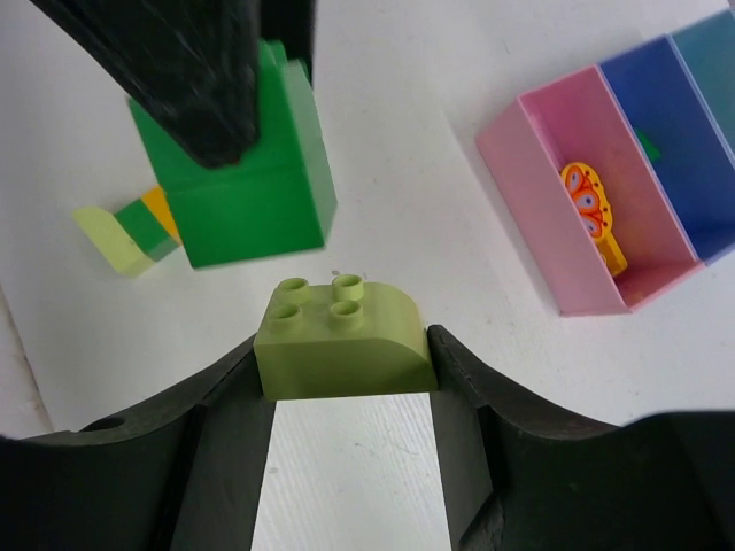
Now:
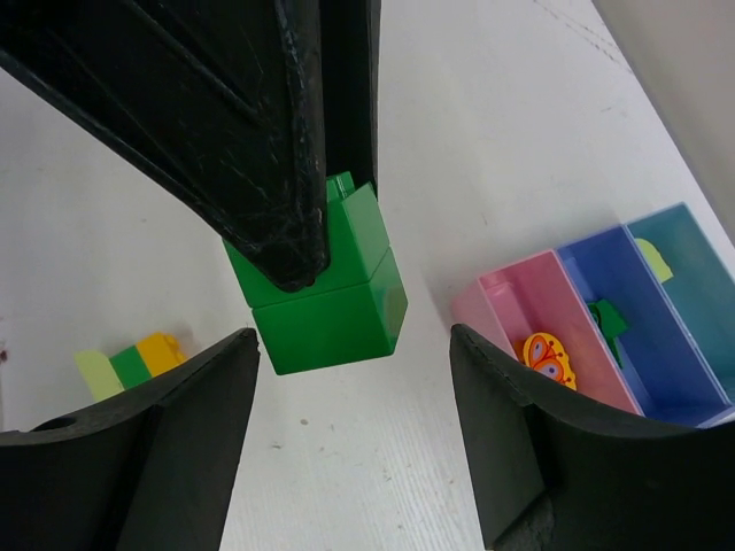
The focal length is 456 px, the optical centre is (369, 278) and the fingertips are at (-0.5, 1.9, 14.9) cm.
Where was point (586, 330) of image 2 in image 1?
[629, 151]
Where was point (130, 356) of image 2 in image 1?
[137, 210]
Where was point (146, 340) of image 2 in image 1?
[151, 192]
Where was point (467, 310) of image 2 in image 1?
[501, 142]
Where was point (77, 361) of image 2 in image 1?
[77, 219]
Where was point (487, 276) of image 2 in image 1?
[528, 95]
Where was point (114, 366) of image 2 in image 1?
[121, 223]
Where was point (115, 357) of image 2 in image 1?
[120, 213]
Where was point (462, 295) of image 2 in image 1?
[492, 125]
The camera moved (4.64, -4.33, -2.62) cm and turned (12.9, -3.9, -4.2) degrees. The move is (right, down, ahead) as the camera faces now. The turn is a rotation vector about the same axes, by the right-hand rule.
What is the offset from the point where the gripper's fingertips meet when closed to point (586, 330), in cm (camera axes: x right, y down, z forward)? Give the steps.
Match in image 1: (629, 151)
Lens distortion: small
With the camera's turn undone = (629, 151) rotated by (-12.9, 3.9, 4.2) degrees = (668, 274)
Parallax in x = 668 - 586 = 82 px
Pixels from centre = 668 - 369 = 299 px
Depth = (focal length * move right - pixels from centre * move ahead) / parallax = (456 * 4.64 - 299 * (-2.62)) / 82 = (2115.84 - (-783.38)) / 82 = 2899.22 / 82 = 35.4 cm
Right of the camera ≈ 17.0 cm
Down from the camera ≈ 4.0 cm
Offset = (right, down, depth) - fingertips = (17.0, 4.0, 35.4) - (-0.5, 1.9, 14.9) = (17.5, 2.1, 20.5) cm
Between the fingers? no
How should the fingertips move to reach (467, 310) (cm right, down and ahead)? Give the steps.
Match in image 1: (501, 142)
Lens distortion: small
With the camera's turn undone = (501, 142) rotated by (-12.9, 3.9, 4.2) degrees = (536, 257)
Parallax in x = 536 - 467 = 69 px
Pixels from centre = 536 - 369 = 167 px
Depth = (focal length * move right - pixels from centre * move ahead) / parallax = (456 * 4.64 - 167 * (-2.62)) / 69 = (2115.84 - (-437.54)) / 69 = 2553.38 / 69 = 37.0 cm
Right of the camera = (x - centre x) * depth / focal length = (467 - 369) * 37.0 / 456 = 8.0 cm
Down from the camera = (y - centre y) * depth / focal length = (310 - 278) * 37.0 / 456 = 2.6 cm
Offset = (right, down, depth) - fingertips = (8.0, 2.6, 37.0) - (-0.5, 1.9, 14.9) = (8.5, 0.7, 22.1) cm
Between the fingers? no
